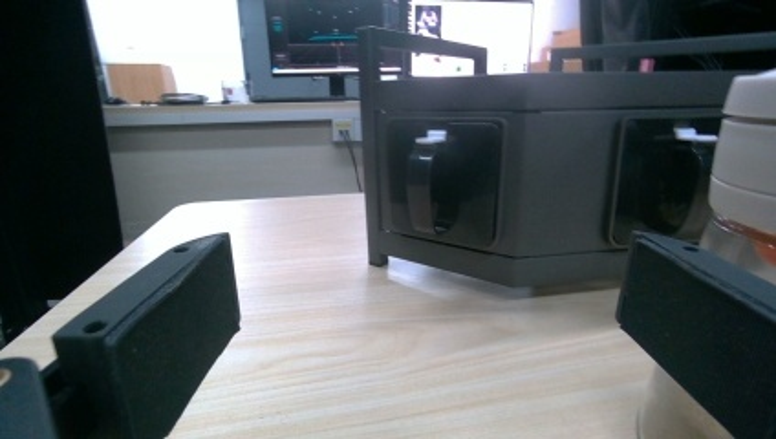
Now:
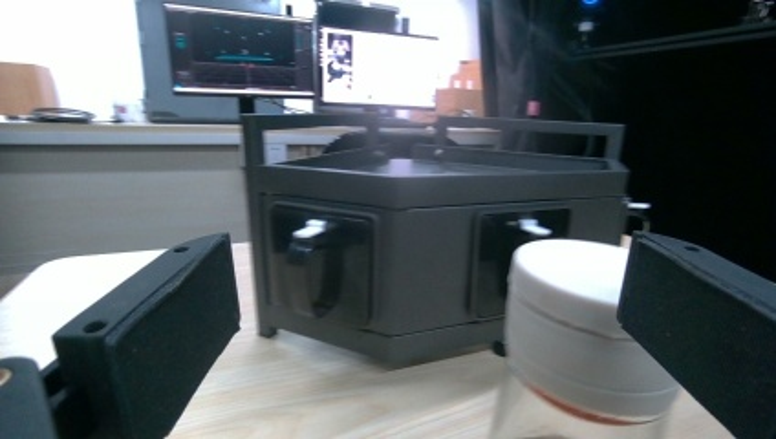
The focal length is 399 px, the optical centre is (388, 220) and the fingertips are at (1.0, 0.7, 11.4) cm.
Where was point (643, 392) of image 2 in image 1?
out of view
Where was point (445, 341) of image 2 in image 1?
[577, 269]
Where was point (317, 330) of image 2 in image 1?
[432, 256]
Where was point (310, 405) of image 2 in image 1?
[429, 323]
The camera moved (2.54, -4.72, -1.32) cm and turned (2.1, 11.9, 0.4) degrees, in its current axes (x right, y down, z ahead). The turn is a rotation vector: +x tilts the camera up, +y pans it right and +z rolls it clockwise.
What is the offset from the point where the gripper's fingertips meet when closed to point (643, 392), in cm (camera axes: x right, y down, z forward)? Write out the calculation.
Match in image 1: out of view, so can't triangulate
Estimated depth ≈ 12.3 cm
Right of the camera ≈ 8.0 cm
Down from the camera ≈ 5.4 cm
From the fingertips = (right, down, depth) - fingertips = (8.0, 5.4, 12.3) - (1.0, 0.7, 11.4) = (7.0, 4.7, 0.9) cm
Would closing now pinch that exact spot? no
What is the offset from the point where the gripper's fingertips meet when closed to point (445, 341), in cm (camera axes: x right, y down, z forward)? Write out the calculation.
Match in image 1: (577, 269)
Lens distortion: small
With the camera's turn undone = (577, 269) rotated by (-2.1, -11.9, -0.4) degrees = (484, 279)
Parallax in y = 279 - 341 = -62 px
Pixels from centre = 279 - 220 = 59 px
Depth = (focal length · move down - pixels from centre · move ahead) / parallax = (399 · (-4.72) - 59 · (-1.32)) / (-62) = (-1883.28 - (-77.88)) / (-62) = -1805.4 / (-62) = 29.1 cm
Right of the camera = (x - centre x) · depth / focal length = (445 - 388) · 29.1 / 399 = 4.2 cm
Down from the camera = (y - centre y) · depth / focal length = (341 - 220) · 29.1 / 399 = 8.8 cm
From the fingertips = (right, down, depth) - fingertips = (4.2, 8.8, 29.1) - (1.0, 0.7, 11.4) = (3.2, 8.1, 17.7) cm
Would closing now pinch that exact spot? no
